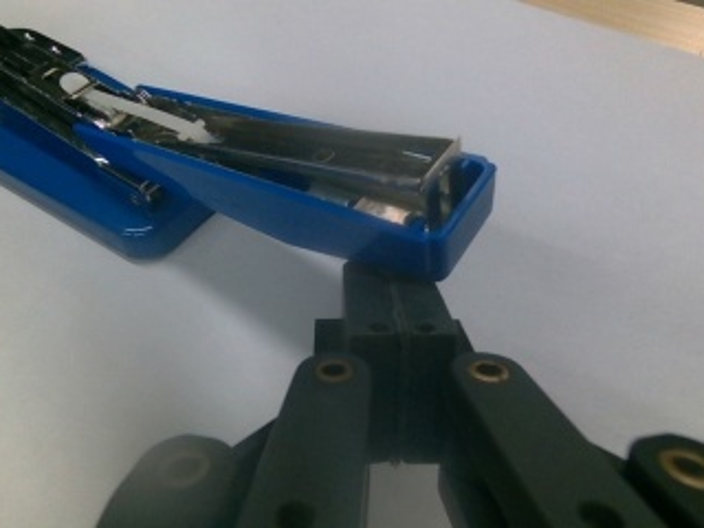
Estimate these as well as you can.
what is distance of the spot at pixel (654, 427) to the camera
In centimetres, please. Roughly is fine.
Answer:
12 cm.
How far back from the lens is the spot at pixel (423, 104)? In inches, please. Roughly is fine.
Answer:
Looks like 7 in.
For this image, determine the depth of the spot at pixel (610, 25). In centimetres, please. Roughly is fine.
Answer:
Depth: 27 cm.
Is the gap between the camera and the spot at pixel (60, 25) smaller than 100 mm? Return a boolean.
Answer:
False
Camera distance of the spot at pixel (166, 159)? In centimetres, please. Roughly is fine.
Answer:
Its depth is about 11 cm.
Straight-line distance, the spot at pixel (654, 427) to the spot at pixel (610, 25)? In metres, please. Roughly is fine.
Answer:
Approximately 0.24 m.
